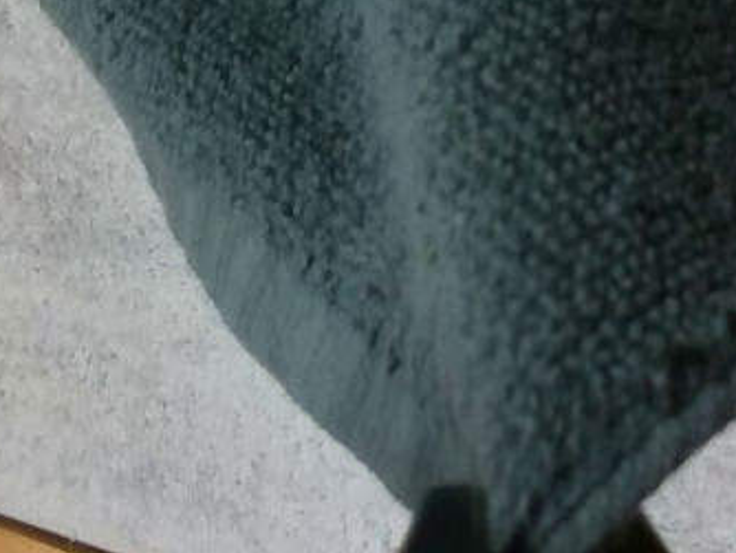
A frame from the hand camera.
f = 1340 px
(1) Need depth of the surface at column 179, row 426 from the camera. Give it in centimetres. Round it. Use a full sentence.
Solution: In this image, the depth of the surface at column 179, row 426 is roughly 31 centimetres.
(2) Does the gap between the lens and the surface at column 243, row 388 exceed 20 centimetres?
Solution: Yes
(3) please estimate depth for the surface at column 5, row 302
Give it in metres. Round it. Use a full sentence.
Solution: Relative to the camera, the surface at column 5, row 302 sits at a depth of 0.34 metres.
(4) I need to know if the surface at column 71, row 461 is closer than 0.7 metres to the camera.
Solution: Yes
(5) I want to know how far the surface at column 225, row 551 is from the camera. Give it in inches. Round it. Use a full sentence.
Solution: The distance from the camera to the surface at column 225, row 551 is 12 inches.
